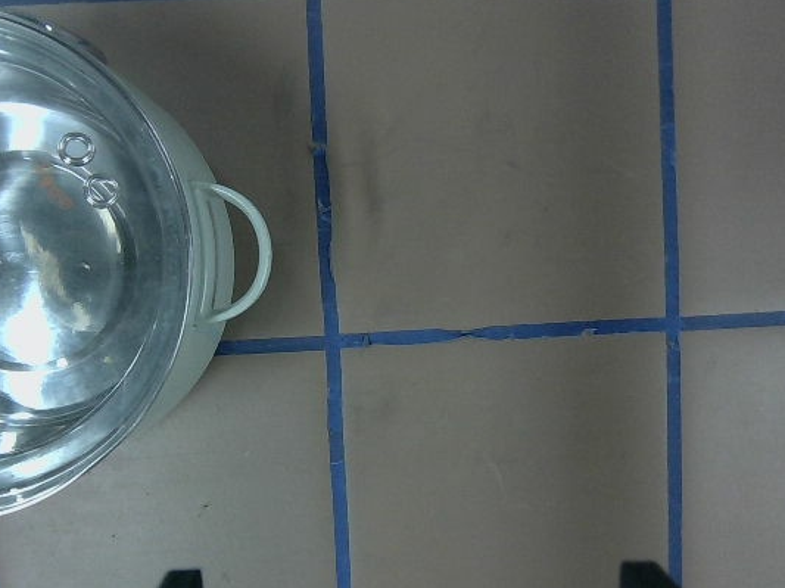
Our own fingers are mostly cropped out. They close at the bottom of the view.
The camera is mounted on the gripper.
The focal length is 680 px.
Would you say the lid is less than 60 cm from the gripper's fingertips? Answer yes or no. Yes
